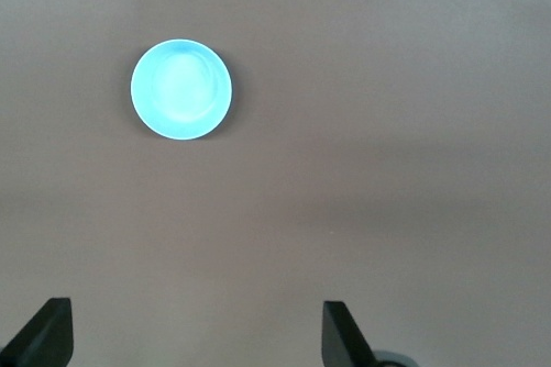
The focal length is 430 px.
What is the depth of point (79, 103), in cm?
55.3
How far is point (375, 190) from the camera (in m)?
0.588
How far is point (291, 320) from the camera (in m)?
0.638
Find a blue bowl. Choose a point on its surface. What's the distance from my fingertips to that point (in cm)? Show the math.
Where the fingertips would meet: pixel (201, 310), depth ≈ 16.4 cm
Blue bowl: pixel (183, 89), depth ≈ 55.0 cm
Ahead = object depth - fingertip depth = 55.0 - 16.4 = 38.6 cm
Right of the fingertips ≈ -4.9 cm
Down from the fingertips ≈ -14.5 cm
Total distance = sqrt(ahead^2 + right^2 + down^2) = sqrt(38.6^2 + (-4.9)^2 + (-14.5)^2) = 41.5 cm
